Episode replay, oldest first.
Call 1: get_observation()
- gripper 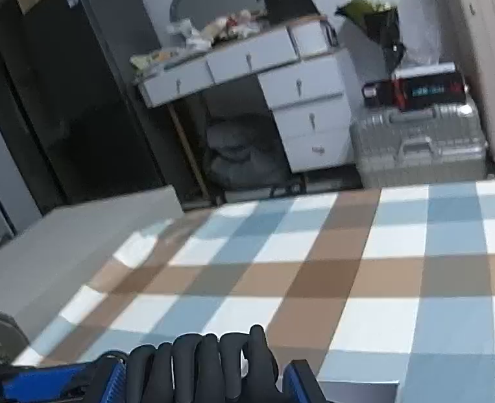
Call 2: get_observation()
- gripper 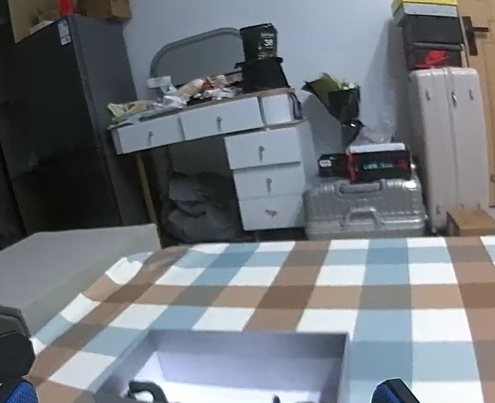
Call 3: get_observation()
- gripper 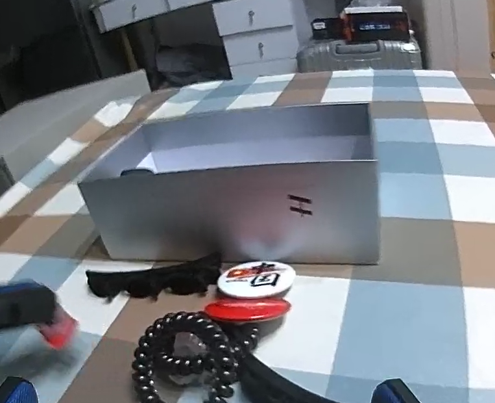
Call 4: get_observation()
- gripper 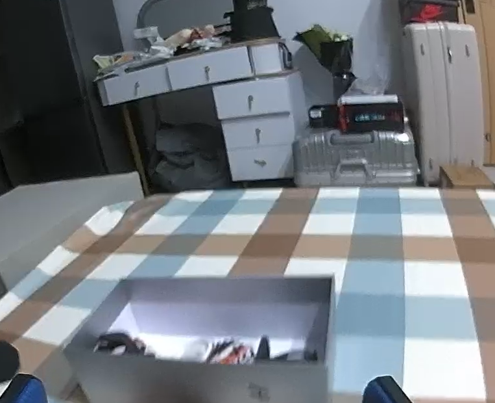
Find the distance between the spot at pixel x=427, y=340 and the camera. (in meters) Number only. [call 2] 0.35
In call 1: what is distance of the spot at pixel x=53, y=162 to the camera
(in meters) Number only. 2.42
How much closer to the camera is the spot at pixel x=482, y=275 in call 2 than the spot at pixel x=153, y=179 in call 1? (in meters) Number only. 1.62
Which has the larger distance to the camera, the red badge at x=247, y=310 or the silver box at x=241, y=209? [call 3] silver box
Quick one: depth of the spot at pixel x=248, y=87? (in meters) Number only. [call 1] 2.11
